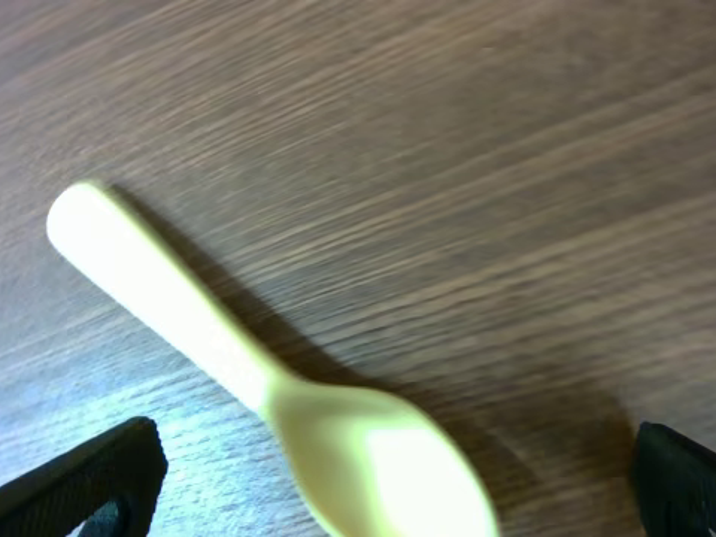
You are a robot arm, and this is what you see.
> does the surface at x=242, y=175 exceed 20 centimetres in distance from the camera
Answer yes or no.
no
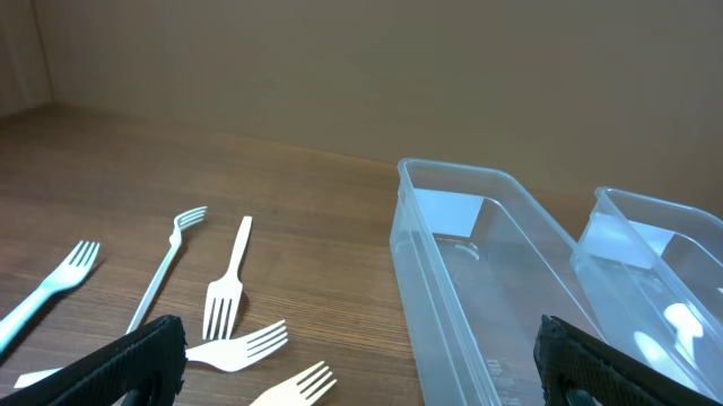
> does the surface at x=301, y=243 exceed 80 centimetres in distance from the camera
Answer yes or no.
no
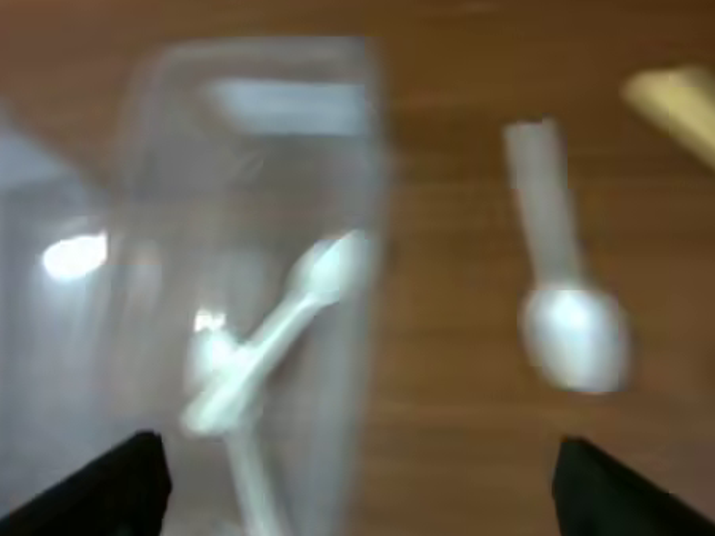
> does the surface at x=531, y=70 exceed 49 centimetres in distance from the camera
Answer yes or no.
no
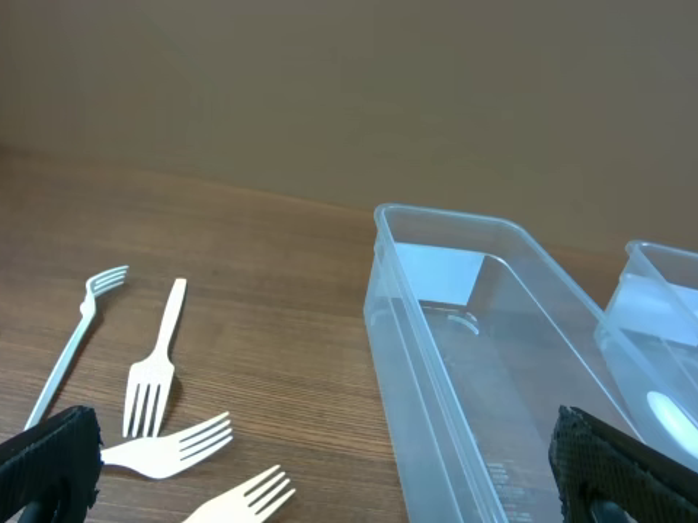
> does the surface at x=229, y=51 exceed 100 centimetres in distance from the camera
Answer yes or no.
no
